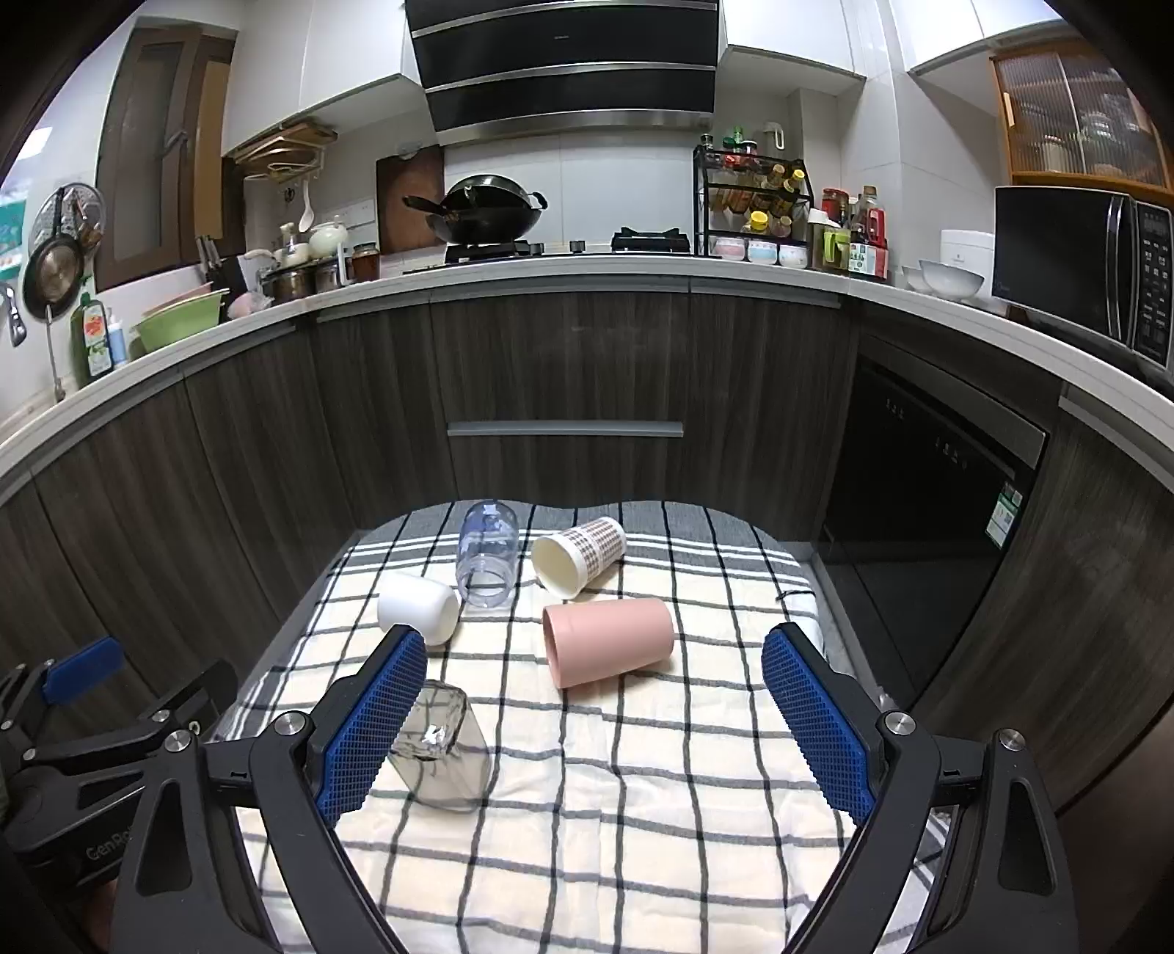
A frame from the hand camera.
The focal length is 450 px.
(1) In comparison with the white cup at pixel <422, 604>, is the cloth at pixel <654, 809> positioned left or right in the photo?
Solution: right
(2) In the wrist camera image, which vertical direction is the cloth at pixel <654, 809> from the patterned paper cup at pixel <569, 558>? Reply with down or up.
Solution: down
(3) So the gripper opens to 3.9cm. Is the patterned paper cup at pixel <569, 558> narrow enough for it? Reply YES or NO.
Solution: NO
